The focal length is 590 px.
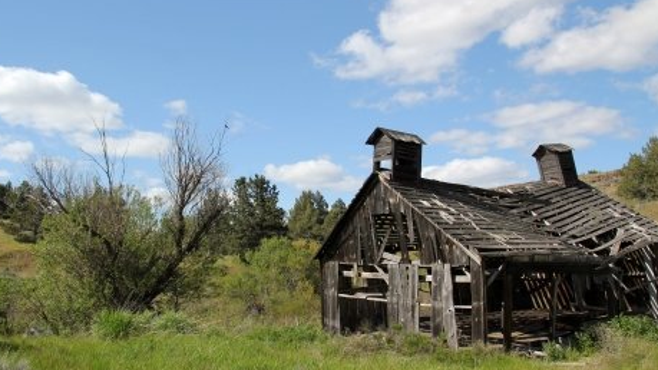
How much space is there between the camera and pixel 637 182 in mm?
62824

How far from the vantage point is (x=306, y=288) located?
91.3ft

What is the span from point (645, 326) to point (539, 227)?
5.65m

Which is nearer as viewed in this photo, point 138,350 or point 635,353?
point 138,350

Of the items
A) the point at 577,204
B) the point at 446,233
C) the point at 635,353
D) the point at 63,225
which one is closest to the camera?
the point at 635,353

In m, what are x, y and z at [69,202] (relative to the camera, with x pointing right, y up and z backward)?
(-9.34, -0.65, -20.75)

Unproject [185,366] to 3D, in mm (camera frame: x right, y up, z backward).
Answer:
(-2417, -3057, -9775)

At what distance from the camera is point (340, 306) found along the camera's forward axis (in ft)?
65.9

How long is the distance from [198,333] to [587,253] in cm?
1213

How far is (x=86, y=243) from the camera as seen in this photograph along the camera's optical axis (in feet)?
64.6

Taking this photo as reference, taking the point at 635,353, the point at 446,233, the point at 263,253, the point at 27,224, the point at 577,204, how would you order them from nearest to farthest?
the point at 635,353
the point at 446,233
the point at 577,204
the point at 263,253
the point at 27,224

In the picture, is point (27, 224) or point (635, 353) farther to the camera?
point (27, 224)

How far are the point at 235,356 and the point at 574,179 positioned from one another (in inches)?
750

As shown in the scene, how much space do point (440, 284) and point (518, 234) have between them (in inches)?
130

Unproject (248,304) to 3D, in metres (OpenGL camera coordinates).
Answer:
(-3.78, -5.62, -27.40)

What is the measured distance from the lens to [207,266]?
73.0 ft

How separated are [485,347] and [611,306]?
6.71 metres

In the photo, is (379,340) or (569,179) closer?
(379,340)

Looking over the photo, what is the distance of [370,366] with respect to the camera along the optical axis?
37.1 ft

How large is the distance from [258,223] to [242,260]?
1518cm

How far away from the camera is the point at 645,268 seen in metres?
19.8

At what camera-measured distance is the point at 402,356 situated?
13.5 meters

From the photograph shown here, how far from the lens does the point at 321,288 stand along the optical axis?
68.8 ft
